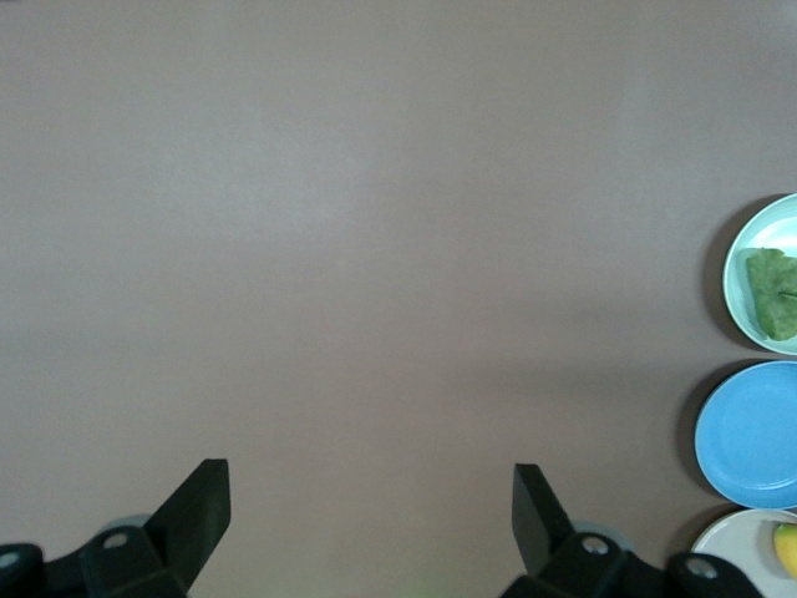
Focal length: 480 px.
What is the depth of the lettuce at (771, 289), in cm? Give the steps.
Physical span ≈ 11.1 cm
Opposite edges: (771, 248), (771, 339)
Span in the image = 339 - 248 = 91 px
Distance = focal length × physical span / span in the image = 480 × 11.1 / 91 = 58.5 cm
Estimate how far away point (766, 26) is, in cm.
55.8
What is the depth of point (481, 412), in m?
0.64
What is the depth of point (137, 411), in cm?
66.7
